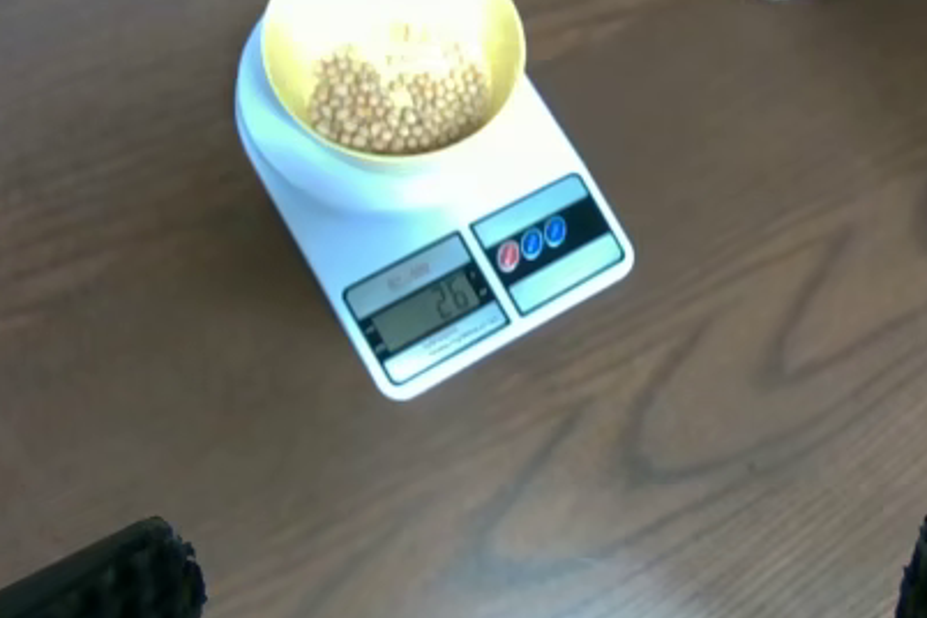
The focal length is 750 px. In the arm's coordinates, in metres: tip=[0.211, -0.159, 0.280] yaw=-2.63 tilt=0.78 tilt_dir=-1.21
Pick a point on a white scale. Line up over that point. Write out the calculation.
White scale: at (455, 252)
Going straight down, the gripper lands at: (465, 555)
Error right in the image ≈ -0.013 m
Error up in the image ≈ 0.147 m
Image right, in the arm's axes = (cos(yaw), sin(yaw)) = (cos(-2.63), sin(-2.63)) = (-0.872, -0.490)
Image up, in the arm's axes = (-sin(yaw), cos(yaw)) = (0.490, -0.872)
Move = error right × image right + error up × image up = -0.013 × (-0.872, -0.490) + 0.147 × (0.490, -0.872) = (0.083, -0.122) m
Goal = tip + move = (0.211, -0.159) + (0.083, -0.122) = (0.294, -0.281) m
Distance to move = √(0.083² + (-0.122)²) = 0.148 m
Lined up before moving (within 0.02 m)? 0.148 ≥ 0.02, so no
